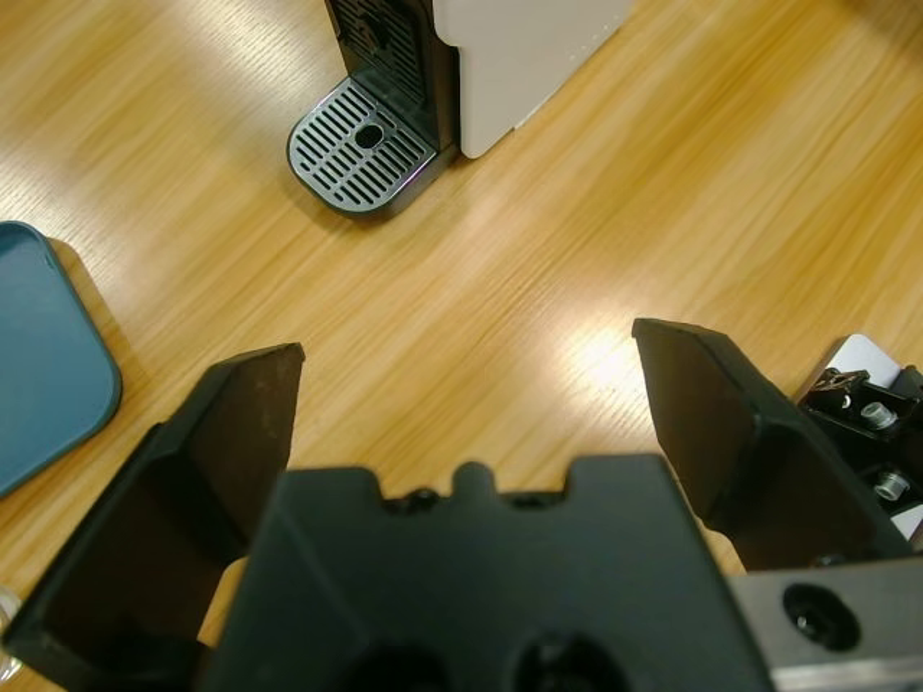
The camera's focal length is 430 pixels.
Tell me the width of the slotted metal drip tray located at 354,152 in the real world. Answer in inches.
approx. 3.3 inches
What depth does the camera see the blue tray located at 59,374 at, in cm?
approx. 28.0 centimeters
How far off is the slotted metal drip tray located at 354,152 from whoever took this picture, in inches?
approx. 11.1 inches
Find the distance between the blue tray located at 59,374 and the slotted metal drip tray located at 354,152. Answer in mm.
approx. 245 millimeters
